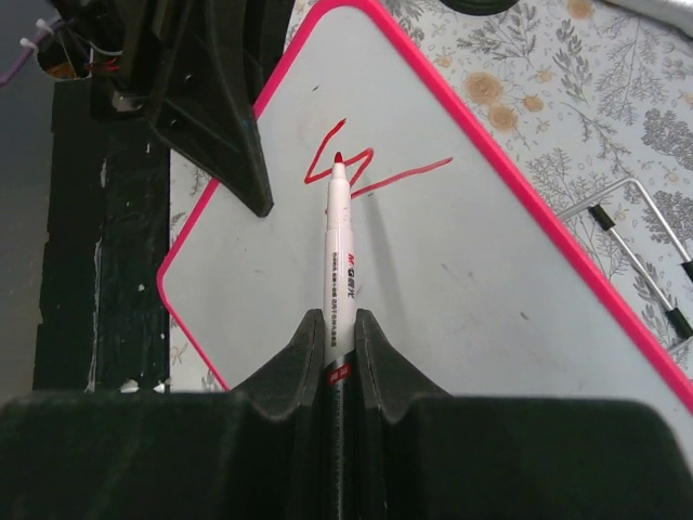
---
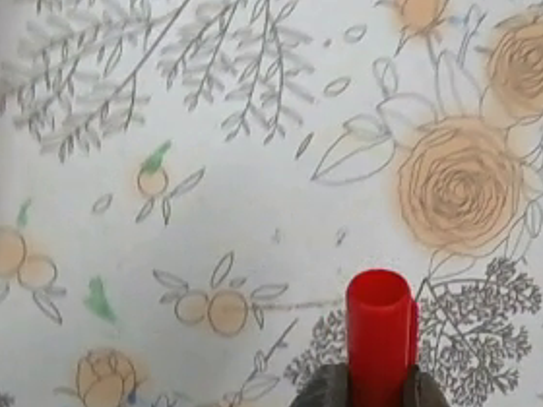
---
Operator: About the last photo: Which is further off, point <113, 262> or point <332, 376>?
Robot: point <113, 262>
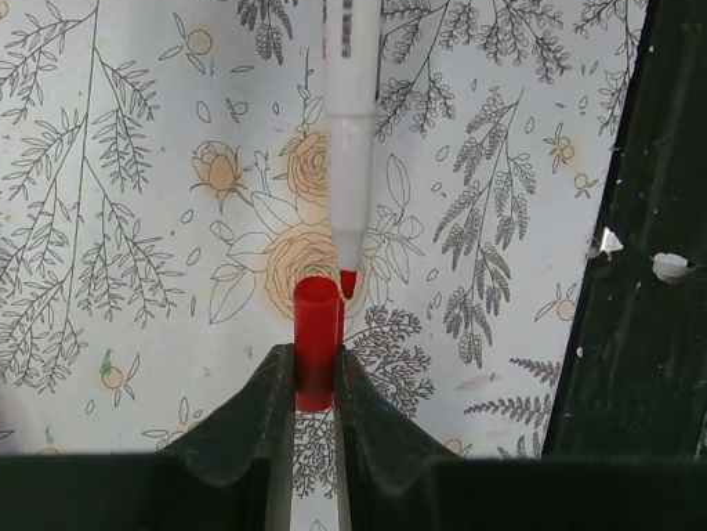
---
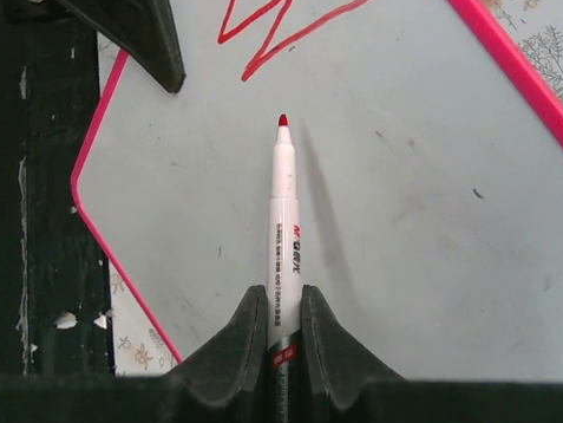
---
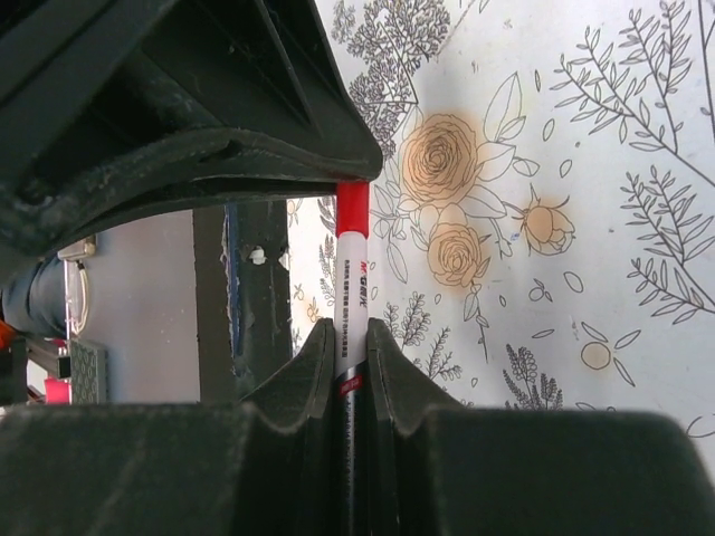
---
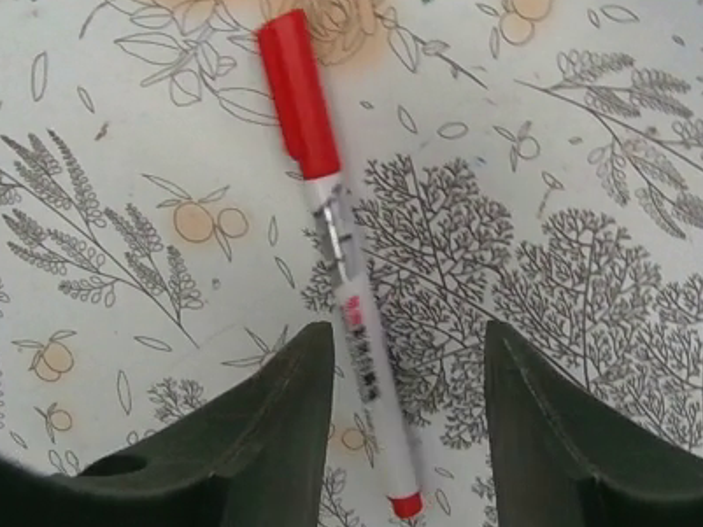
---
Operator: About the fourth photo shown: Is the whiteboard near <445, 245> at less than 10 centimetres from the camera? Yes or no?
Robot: no
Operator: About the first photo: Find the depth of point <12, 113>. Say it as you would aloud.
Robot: forty-five centimetres
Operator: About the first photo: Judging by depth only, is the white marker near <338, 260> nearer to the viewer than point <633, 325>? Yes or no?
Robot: yes
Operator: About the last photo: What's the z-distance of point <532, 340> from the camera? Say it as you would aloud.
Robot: nineteen centimetres
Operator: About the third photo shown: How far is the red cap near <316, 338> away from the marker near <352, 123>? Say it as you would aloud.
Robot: six centimetres
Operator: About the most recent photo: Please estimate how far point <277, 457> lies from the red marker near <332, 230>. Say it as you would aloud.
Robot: ten centimetres
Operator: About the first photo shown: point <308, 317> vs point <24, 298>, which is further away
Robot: point <24, 298>
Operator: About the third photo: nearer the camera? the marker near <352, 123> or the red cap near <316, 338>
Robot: the marker
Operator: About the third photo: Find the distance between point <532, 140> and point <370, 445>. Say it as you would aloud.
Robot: seventeen centimetres
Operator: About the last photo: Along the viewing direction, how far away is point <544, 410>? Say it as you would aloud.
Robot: ten centimetres
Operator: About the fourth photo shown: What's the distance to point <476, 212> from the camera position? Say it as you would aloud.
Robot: fifteen centimetres
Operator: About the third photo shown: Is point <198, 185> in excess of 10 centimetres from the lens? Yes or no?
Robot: yes
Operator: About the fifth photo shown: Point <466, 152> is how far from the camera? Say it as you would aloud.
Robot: eighteen centimetres
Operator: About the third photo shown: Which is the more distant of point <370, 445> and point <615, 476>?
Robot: point <370, 445>
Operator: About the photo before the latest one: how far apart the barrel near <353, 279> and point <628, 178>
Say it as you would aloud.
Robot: nine centimetres
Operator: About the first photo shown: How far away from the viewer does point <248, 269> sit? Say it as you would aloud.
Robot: twenty-seven centimetres
